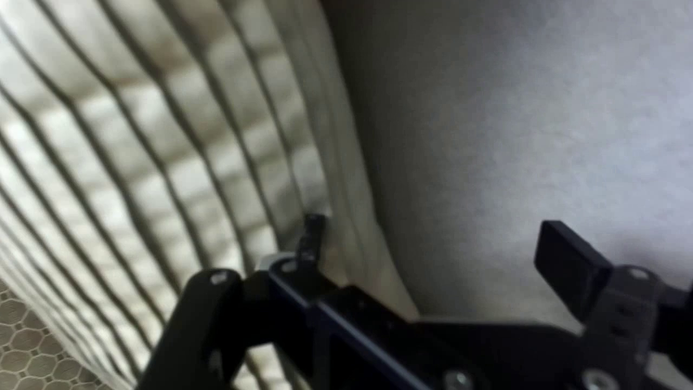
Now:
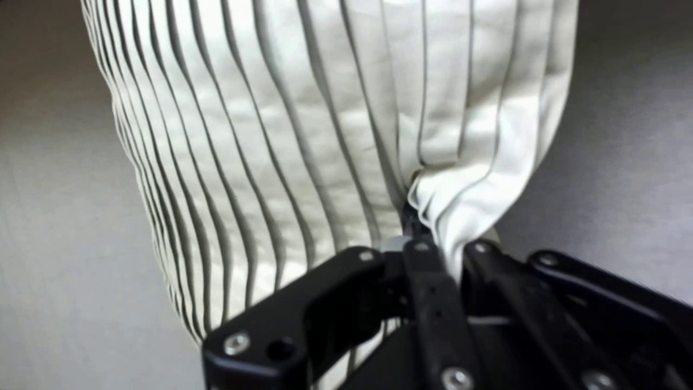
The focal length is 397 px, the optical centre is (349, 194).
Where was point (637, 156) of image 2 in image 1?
[605, 19]
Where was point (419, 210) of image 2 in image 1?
moved
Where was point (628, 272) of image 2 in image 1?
[661, 187]
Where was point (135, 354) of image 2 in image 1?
hidden
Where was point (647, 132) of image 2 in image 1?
out of view
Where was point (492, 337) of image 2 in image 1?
on the gripper
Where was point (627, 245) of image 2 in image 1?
[643, 149]
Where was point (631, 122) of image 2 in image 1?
out of view
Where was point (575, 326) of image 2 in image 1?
on the gripper
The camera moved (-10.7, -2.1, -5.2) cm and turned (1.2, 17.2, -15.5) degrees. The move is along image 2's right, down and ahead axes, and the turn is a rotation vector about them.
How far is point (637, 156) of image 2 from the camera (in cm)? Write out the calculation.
In image 1: (605, 19)
Lens distortion: small
Without the rotation = (605, 19) rotated by (-1.2, -17.2, 15.5) degrees = (489, 101)
Parallax in x = 489 - 637 = -148 px
Pixels from centre = 489 - 349 = 140 px
Depth = (focal length * move right - pixels from centre * move ahead) / parallax = (397 * (-10.7) - 140 * (-5.2)) / (-148) = (-4247.9 - (-728)) / (-148) = -3519.9 / (-148) = 23.8 cm
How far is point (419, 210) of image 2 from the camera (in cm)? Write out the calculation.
In image 1: it moved, so can't triangulate
Depth ≈ 15.3 cm
